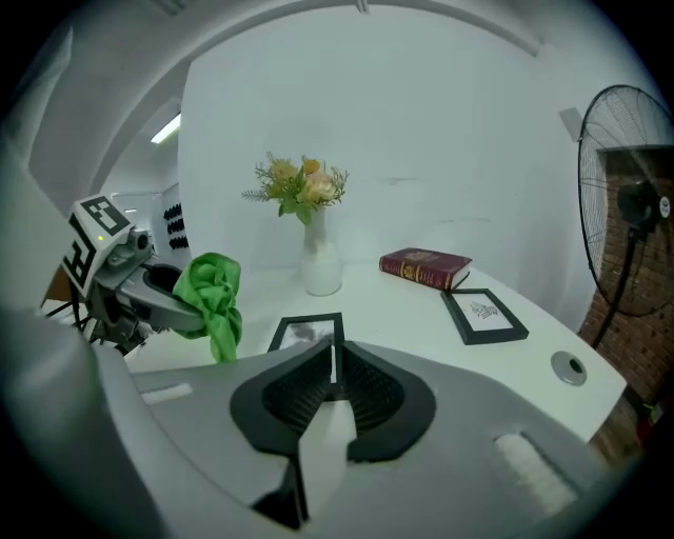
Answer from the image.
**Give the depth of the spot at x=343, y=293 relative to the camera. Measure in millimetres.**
Approx. 374 millimetres

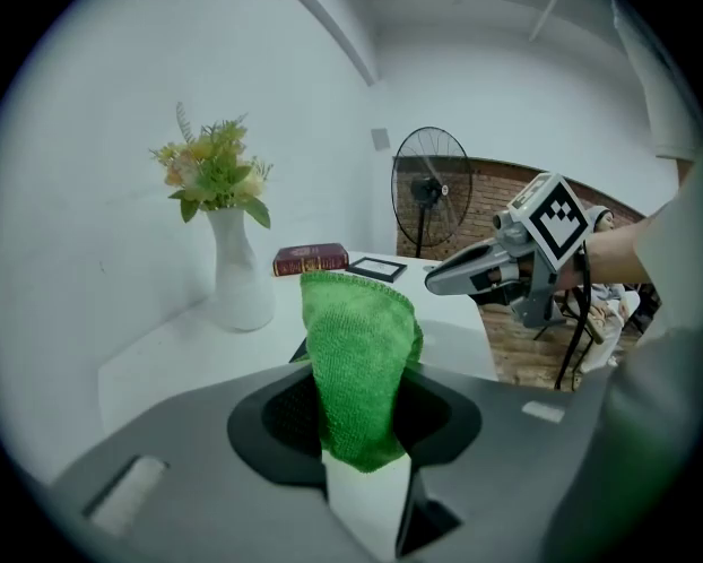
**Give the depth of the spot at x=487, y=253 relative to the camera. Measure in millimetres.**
Approx. 164 millimetres

